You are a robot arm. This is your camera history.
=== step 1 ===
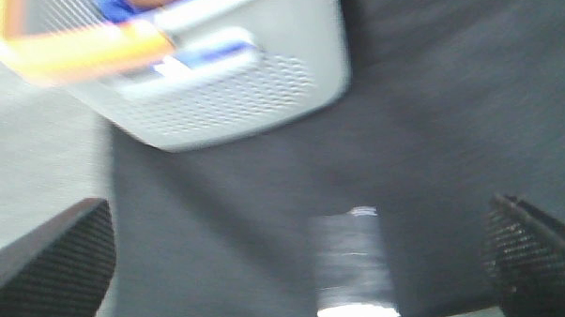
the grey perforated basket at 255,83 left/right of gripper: left
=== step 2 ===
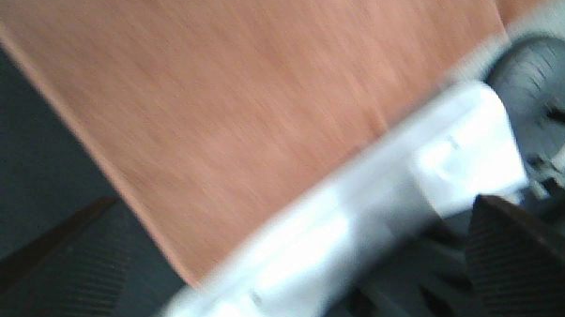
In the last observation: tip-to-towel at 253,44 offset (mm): left: 21 / up: 18 / forward: 134
